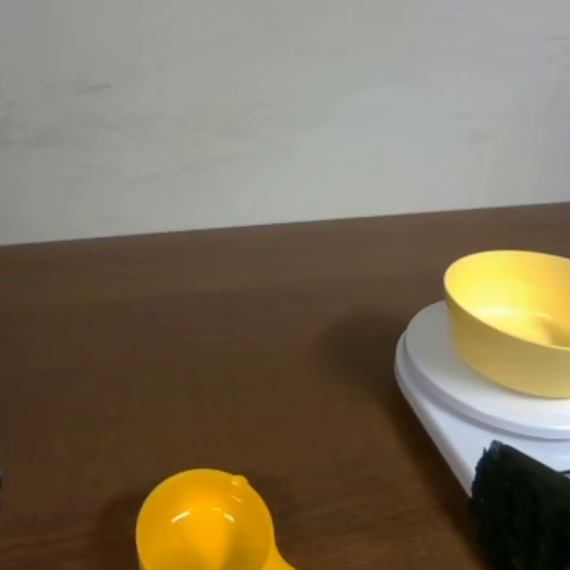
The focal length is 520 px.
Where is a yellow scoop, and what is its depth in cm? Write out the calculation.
Location: (203, 529)
Endpoints: (138, 519), (271, 519)
Size in pixels = 271 - 138 = 133 px
Actual size ≈ 6.3 cm
Depth = focal length * actual size / size in pixels = 520 * 6.3 / 133 = 24.6 cm
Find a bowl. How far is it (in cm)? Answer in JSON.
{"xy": [551, 319], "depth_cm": 36.5}
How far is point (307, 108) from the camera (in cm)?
58.4
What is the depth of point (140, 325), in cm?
45.3
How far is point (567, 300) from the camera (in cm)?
35.8
